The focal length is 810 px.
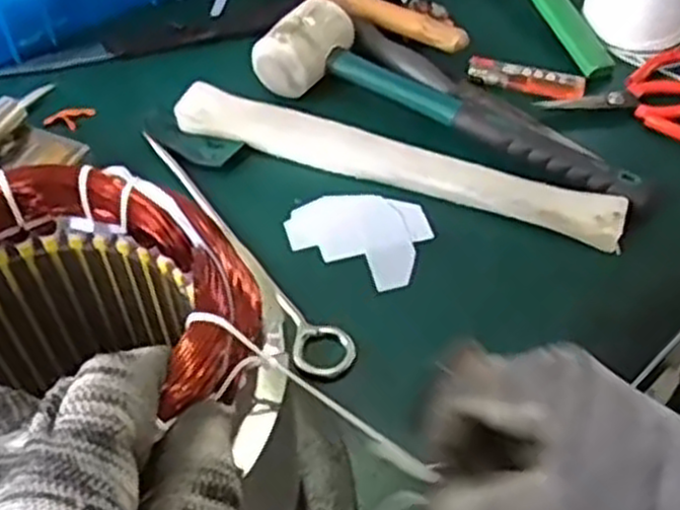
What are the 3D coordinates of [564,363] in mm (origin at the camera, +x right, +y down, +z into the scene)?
(84, 41, 298)

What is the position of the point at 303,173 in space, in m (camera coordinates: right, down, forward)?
(-0.024, -0.053, 0.532)

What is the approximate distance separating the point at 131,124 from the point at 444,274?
23.5cm

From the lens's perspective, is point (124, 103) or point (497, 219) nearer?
point (497, 219)

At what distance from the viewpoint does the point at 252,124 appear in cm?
54.1

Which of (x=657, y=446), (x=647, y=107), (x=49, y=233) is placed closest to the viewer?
(x=657, y=446)

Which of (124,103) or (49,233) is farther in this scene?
(124,103)

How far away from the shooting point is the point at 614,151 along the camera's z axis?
0.541 metres

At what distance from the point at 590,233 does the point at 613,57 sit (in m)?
0.181

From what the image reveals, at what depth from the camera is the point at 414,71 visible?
1.872 ft

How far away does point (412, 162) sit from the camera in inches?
20.30

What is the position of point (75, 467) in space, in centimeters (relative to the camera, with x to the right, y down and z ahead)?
(-6.2, 5.0, 19.6)

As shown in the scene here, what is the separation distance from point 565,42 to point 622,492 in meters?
0.406

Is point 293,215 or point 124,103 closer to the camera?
point 293,215

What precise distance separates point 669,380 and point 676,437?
62.8 centimetres

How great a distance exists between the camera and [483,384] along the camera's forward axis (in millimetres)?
297

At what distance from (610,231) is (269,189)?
0.217m

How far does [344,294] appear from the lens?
0.475m

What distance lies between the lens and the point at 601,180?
19.60 inches

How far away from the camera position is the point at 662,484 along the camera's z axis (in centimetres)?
27.5

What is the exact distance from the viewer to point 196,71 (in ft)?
1.910

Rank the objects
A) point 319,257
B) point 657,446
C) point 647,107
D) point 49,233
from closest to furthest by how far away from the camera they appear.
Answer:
point 657,446, point 49,233, point 319,257, point 647,107

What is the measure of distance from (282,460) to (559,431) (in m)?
0.137
